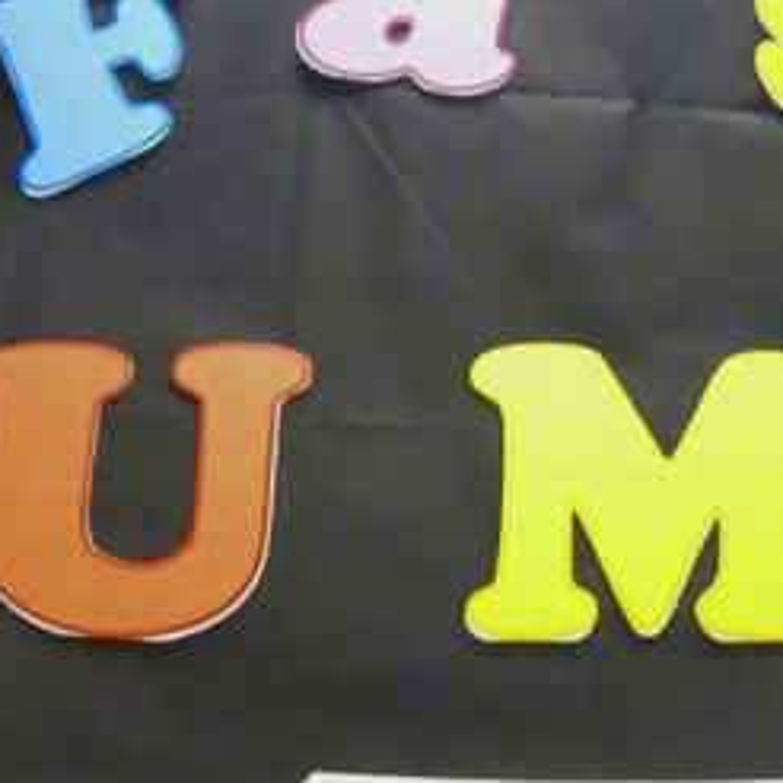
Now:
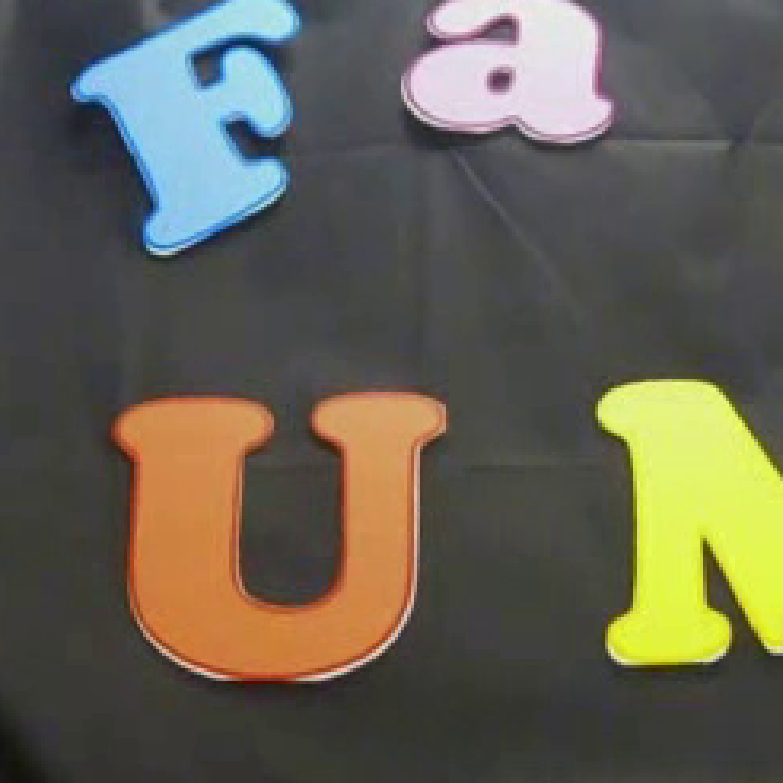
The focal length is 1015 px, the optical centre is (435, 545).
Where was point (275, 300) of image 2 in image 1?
[146, 246]
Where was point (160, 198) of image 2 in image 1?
[40, 140]
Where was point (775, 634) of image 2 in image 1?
[644, 617]
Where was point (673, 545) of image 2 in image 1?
[541, 517]
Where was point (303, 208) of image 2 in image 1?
[184, 153]
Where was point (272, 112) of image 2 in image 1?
[162, 56]
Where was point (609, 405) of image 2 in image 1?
[484, 368]
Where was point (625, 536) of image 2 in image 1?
[491, 505]
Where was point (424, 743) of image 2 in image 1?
[268, 711]
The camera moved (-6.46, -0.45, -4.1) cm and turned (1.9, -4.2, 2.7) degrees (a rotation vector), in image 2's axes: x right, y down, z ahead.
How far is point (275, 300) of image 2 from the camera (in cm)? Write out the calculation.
Same point in image 1: (146, 246)
Lens distortion: too large to triangulate
Estimated depth ≈ 99.0 cm
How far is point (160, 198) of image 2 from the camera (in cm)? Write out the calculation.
Same point in image 1: (40, 140)
Lens distortion: too large to triangulate
Estimated depth ≈ 101.5 cm
